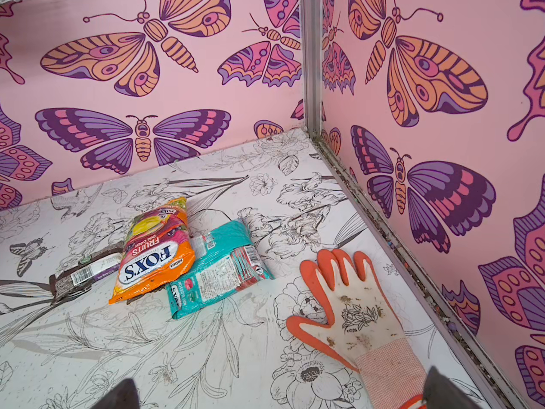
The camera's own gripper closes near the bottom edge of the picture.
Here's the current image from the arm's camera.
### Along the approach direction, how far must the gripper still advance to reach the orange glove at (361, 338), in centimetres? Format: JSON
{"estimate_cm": 19.8}

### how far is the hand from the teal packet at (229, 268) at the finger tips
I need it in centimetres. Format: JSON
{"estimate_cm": 34.3}

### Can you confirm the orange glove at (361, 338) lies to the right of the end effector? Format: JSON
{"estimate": true}

